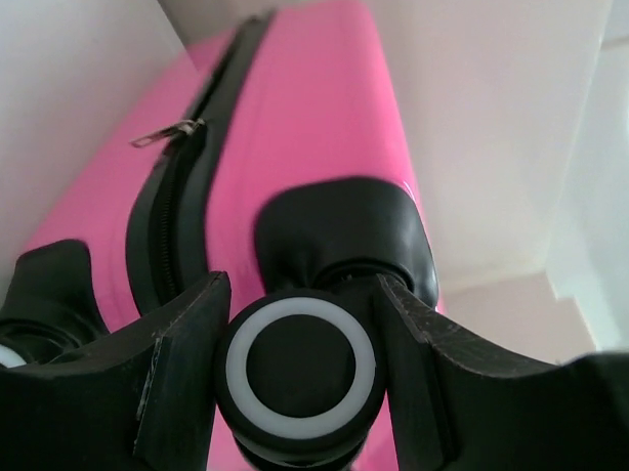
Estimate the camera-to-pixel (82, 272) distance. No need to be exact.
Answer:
Maybe 9 inches.
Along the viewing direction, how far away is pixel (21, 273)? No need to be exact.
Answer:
About 9 inches.
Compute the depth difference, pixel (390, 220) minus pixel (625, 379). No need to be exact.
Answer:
The gap is 6 inches.
